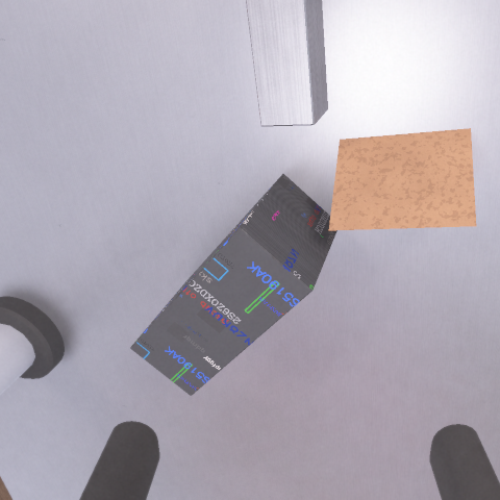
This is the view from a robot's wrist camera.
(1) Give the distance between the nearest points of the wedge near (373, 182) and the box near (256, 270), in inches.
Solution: Approximately 0.8 in.
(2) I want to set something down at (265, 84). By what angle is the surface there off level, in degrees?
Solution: Approximately 0°.
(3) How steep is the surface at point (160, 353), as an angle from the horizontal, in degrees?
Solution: Approximately 0°.
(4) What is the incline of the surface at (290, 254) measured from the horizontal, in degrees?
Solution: Approximately 90°.
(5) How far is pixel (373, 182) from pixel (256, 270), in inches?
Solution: Approximately 3.5 in.
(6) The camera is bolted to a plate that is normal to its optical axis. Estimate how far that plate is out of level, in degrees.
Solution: Approximately 35°.
